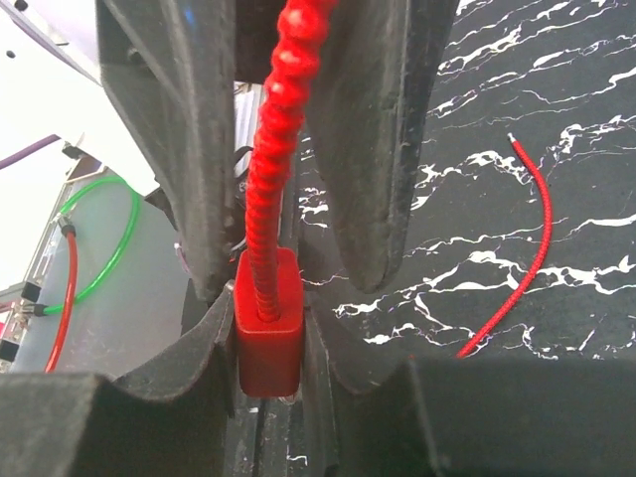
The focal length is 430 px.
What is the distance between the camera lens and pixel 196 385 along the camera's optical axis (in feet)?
0.22

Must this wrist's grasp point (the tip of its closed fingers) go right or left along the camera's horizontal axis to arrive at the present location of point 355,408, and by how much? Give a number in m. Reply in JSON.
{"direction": "right", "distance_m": 0.020}

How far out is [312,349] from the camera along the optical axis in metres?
0.10

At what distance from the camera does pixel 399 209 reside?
0.09m

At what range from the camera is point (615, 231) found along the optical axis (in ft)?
1.11

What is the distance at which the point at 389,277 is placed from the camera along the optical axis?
3.69 inches

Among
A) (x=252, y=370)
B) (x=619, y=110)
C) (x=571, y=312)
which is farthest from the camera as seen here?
(x=619, y=110)

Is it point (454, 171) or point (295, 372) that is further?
point (454, 171)

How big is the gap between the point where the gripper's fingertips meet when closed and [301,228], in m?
0.35

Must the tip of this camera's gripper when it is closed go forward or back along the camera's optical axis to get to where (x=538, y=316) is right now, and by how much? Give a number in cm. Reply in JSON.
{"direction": "forward", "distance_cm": 18.5}

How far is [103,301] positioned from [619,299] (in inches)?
23.93

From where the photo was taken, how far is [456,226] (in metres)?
0.40

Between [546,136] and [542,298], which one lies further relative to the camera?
[546,136]

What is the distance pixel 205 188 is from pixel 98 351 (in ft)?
1.92

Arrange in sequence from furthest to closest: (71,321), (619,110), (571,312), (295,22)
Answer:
(71,321) → (619,110) → (571,312) → (295,22)

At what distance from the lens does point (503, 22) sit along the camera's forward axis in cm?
50.5

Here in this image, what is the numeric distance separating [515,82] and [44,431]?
50.7 centimetres

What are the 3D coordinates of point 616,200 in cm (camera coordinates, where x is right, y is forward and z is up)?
(22.8, 35.0, 2.9)

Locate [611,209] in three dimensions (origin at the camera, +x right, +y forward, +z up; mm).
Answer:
(223, 348, 22)

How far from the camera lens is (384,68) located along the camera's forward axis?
0.09 meters

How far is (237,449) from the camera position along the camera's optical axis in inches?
15.62

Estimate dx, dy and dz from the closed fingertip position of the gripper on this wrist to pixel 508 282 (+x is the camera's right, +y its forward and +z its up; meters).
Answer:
(0.166, 0.208, -0.015)

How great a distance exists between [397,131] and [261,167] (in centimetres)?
2.9

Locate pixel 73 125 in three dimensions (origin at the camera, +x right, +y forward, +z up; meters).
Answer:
(-0.217, 0.362, 0.100)

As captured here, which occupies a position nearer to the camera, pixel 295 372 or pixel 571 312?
pixel 295 372

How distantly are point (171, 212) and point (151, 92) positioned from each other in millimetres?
347

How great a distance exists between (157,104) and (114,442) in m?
0.09
